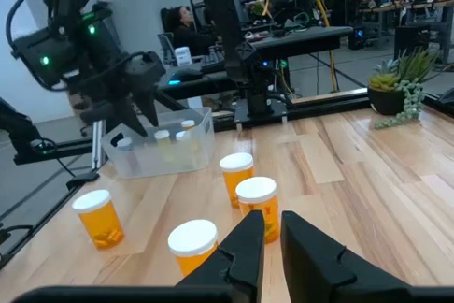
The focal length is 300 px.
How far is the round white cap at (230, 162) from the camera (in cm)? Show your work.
True size ≈ 4.5 cm
Endpoints: (219, 165), (252, 159)
Size in the image = √((252 − 219)² + (165 − 159)²) = 34 px
Depth = focal length × true size / size in the image = 300 × 4.5 / 34 = 39.7 cm
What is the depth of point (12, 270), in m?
0.388
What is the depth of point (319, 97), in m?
0.813
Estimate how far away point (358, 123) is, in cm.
64.3
